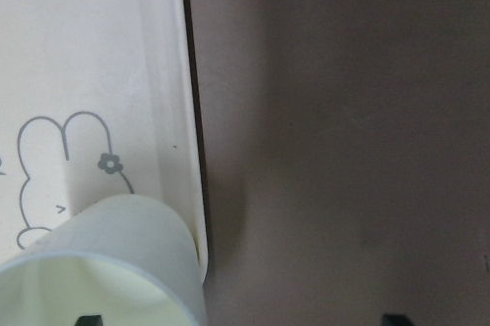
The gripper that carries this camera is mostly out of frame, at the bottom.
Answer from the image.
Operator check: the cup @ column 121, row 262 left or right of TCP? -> Left
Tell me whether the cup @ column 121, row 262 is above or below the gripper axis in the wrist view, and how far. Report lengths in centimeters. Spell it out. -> Up: three centimetres
